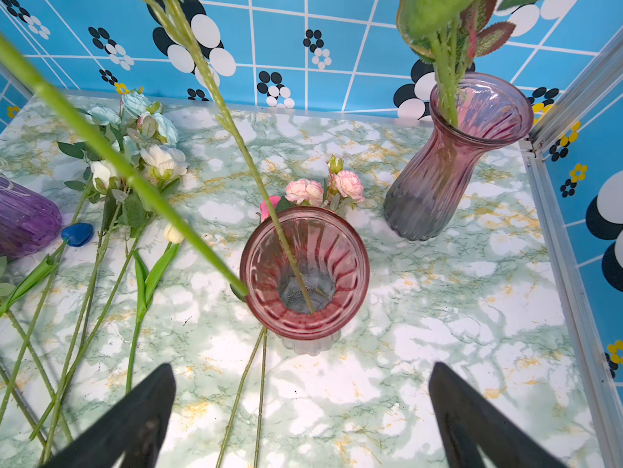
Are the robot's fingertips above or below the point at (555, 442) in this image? above
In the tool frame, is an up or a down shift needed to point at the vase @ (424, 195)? down
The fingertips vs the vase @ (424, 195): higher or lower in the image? lower
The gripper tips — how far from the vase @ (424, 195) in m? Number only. 0.329
